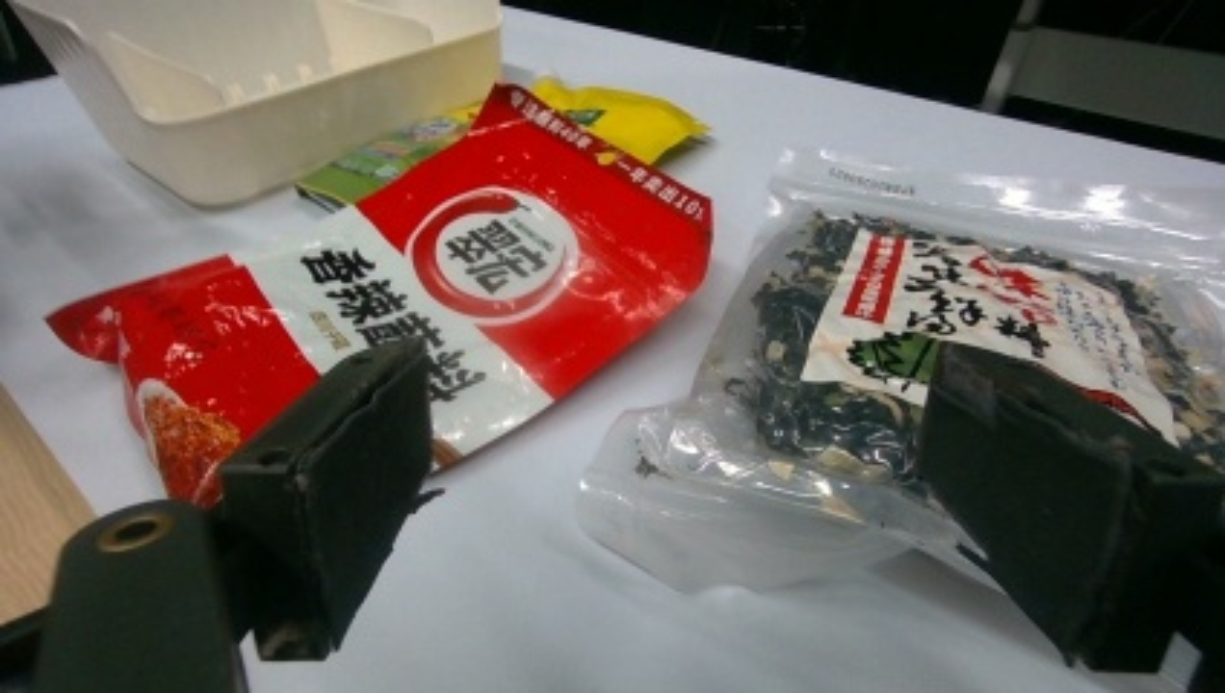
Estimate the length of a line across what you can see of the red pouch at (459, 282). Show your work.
Real size ≈ 20.4 cm
Edges: (148, 441), (668, 176)
Apparent size = √((668 - 148)² + (441 - 176)²) = 584 px
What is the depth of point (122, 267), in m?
0.29
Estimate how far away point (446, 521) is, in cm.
18.7
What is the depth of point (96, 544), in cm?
5.6
